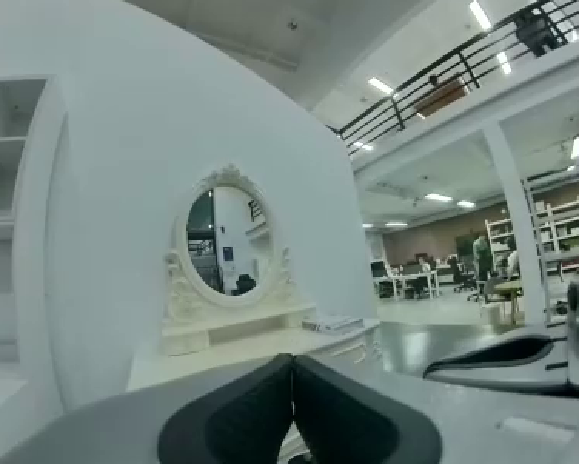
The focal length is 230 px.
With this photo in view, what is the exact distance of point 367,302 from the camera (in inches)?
61.46

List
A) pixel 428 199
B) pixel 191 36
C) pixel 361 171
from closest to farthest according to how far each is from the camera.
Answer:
1. pixel 191 36
2. pixel 361 171
3. pixel 428 199

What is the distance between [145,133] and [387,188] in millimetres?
4828

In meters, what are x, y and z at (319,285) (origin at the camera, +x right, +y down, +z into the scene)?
(0.183, 0.328, 1.375)

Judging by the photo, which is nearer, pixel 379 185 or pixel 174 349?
pixel 174 349

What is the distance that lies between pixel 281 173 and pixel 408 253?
5434 mm

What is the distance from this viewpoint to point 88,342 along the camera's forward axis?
716mm

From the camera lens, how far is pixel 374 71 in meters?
4.448

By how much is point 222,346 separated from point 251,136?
3.887ft

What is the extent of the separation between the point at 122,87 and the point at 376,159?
3971 millimetres

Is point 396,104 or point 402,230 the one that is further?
point 402,230

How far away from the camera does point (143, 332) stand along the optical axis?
0.848m

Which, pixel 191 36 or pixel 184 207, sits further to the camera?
pixel 191 36

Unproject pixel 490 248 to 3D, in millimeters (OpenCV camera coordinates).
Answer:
(4399, 331, 4117)

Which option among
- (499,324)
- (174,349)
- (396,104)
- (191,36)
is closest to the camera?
(174,349)

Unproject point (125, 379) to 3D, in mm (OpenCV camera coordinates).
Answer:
(-691, 613, 747)

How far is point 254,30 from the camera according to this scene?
13.031 ft

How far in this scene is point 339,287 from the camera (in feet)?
4.785

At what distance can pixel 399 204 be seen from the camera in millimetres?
5251

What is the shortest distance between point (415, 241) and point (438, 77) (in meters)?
4.016

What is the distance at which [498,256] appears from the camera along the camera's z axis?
3.937 meters

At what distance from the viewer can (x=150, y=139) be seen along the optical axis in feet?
3.415

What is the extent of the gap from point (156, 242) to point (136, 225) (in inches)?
4.71
